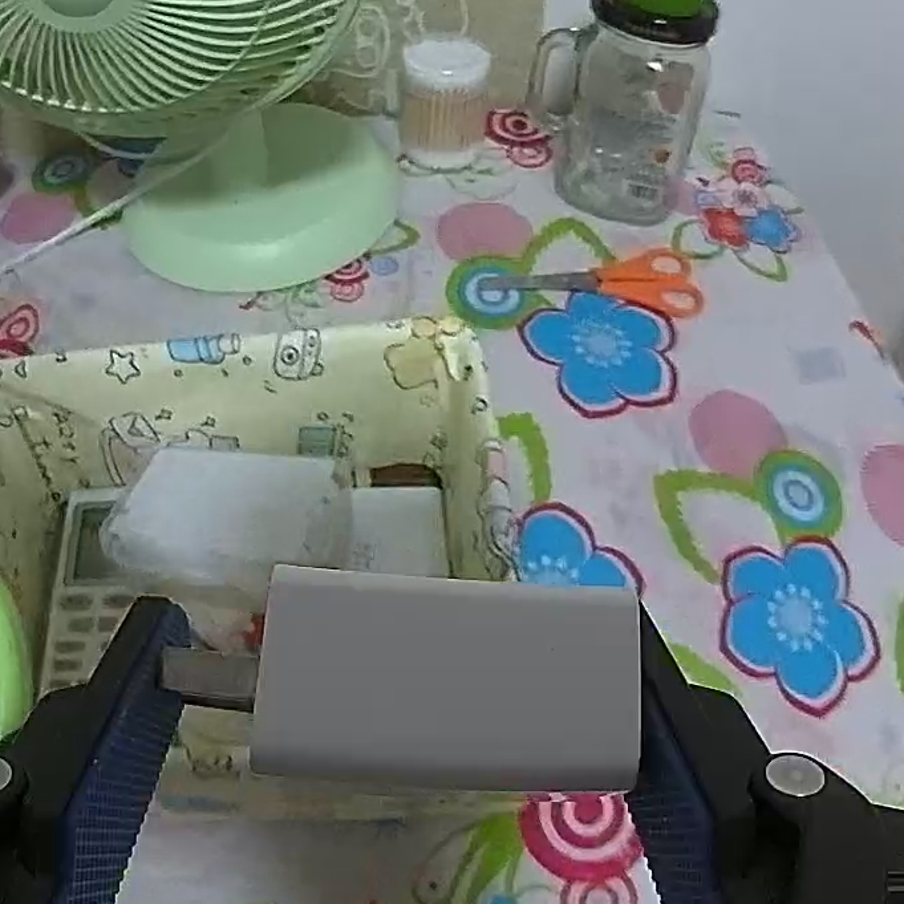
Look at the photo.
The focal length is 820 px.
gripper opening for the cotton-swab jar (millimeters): 54
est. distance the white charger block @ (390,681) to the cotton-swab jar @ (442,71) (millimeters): 434
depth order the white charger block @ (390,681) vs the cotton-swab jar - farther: cotton-swab jar
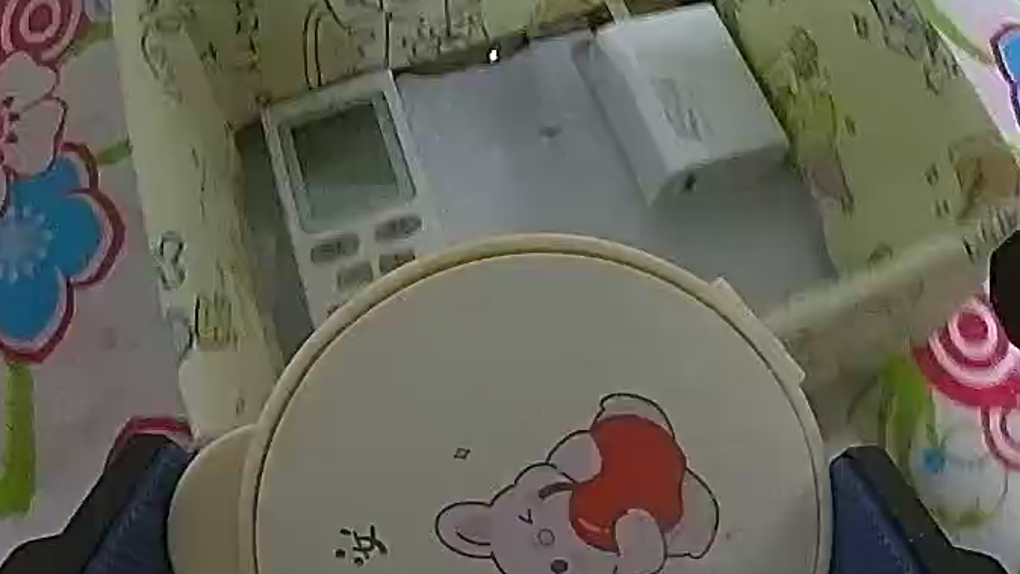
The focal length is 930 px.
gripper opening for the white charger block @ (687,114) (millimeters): 48
